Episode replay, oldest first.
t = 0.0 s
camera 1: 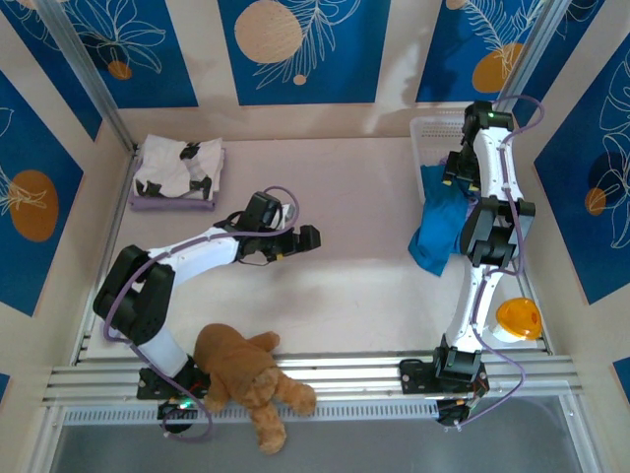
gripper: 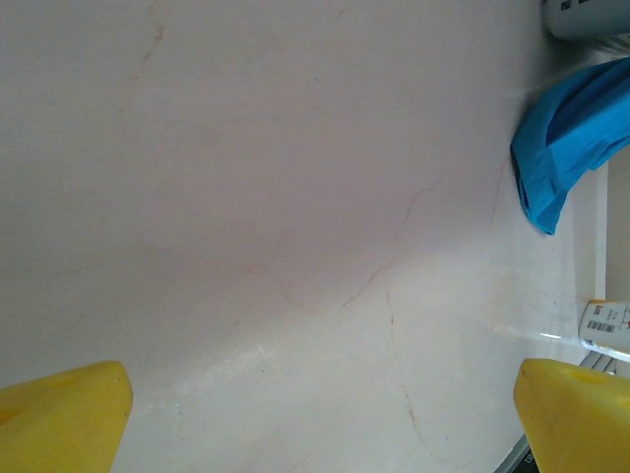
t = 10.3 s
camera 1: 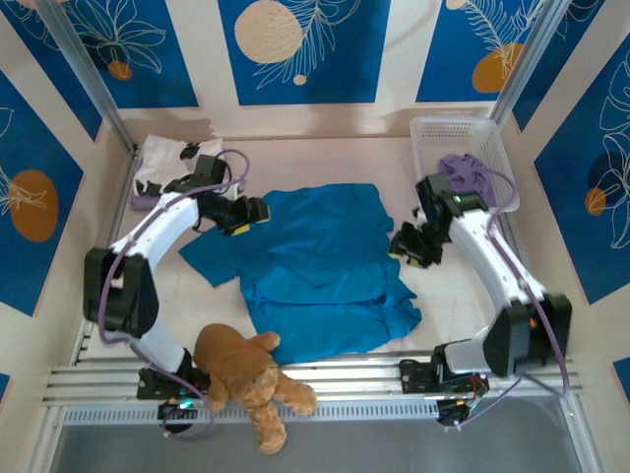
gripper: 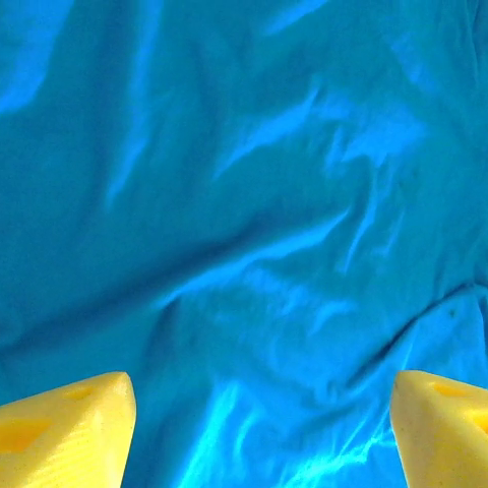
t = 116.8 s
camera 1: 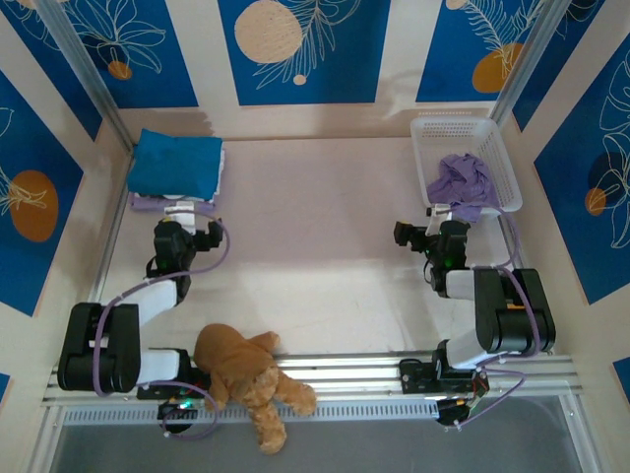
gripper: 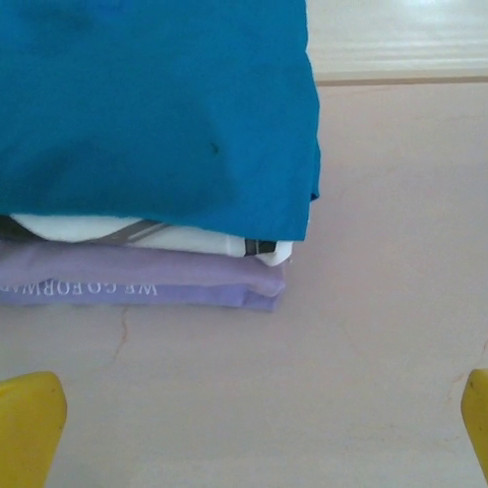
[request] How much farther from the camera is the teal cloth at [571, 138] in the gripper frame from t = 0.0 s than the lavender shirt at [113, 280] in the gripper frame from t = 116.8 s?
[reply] 0.097 m
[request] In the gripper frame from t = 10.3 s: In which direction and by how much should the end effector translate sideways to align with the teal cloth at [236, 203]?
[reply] 0.013 m left
